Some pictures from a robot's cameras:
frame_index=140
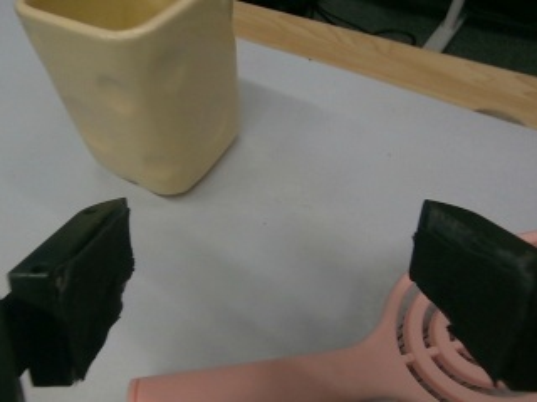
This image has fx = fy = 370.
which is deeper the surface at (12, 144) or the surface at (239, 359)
the surface at (12, 144)
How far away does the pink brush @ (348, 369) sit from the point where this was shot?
14.9cm
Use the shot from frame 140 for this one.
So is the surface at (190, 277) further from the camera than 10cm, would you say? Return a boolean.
true
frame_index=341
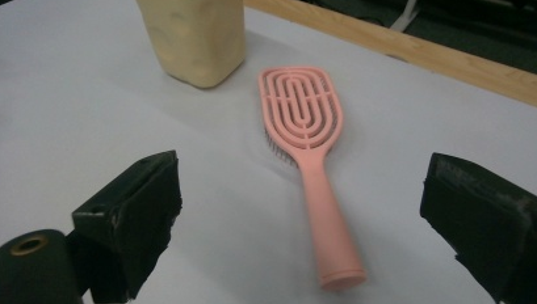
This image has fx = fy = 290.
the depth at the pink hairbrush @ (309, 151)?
24.3cm
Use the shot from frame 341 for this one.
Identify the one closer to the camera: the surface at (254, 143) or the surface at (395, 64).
the surface at (254, 143)
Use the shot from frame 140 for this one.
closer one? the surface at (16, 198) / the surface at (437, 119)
the surface at (16, 198)
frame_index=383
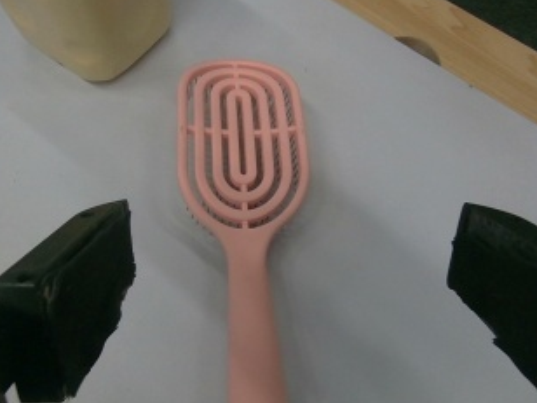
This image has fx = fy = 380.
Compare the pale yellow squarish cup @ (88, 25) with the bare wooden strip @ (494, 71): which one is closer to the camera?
the pale yellow squarish cup
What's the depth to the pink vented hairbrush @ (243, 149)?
21.5cm
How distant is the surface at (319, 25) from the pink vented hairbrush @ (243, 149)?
14.4cm
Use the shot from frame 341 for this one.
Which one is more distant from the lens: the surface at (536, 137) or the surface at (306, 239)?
the surface at (536, 137)
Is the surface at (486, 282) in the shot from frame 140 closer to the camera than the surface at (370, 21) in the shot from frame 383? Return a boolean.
true
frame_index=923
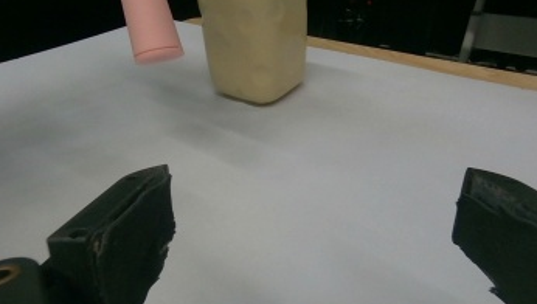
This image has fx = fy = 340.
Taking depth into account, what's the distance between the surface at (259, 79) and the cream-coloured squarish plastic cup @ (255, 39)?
3.7cm
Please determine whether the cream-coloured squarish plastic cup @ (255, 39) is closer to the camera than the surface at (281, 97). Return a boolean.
true
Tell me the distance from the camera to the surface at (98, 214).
6.8cm
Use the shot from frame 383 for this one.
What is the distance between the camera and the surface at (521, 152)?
27.3cm
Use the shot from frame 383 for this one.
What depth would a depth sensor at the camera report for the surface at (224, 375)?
19.7cm
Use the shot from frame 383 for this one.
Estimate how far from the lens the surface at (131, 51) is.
24.0cm
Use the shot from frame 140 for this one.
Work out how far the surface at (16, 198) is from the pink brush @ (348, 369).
22.4cm
